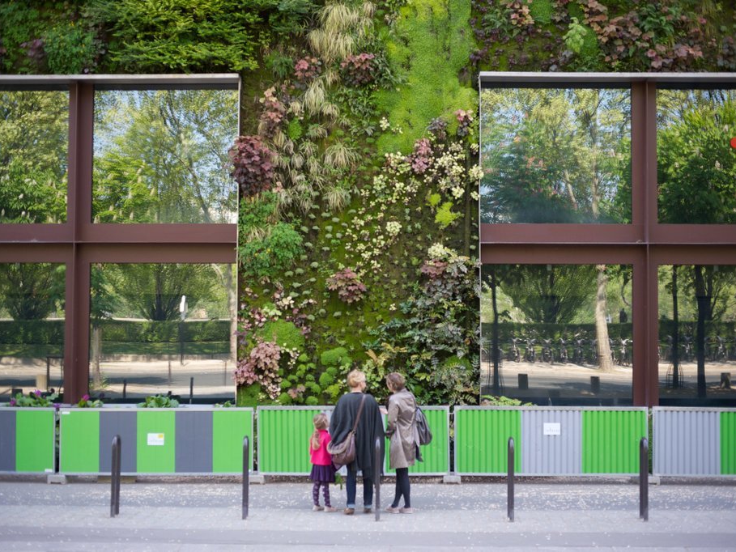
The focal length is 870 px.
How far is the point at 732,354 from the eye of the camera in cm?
1354

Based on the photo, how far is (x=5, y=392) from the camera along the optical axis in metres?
13.6

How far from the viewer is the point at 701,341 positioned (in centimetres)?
1355

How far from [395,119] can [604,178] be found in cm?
346

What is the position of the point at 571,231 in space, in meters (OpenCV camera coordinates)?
(3.20, -0.69, 13.62)

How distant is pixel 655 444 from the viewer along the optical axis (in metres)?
12.4

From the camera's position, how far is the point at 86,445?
488 inches

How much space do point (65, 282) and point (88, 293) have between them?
377mm

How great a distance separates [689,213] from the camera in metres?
13.7

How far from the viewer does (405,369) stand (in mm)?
13350

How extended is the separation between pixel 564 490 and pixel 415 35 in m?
7.28

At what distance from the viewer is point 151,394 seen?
13524mm

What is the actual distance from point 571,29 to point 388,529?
27.0 ft

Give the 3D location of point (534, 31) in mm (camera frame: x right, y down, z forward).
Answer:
(2627, -3844, 13627)

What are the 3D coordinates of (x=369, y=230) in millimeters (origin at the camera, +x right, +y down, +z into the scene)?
(26, -719, 13602)

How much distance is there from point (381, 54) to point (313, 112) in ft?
4.61

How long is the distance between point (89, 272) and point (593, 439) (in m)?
8.10

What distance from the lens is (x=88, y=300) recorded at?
13682 millimetres
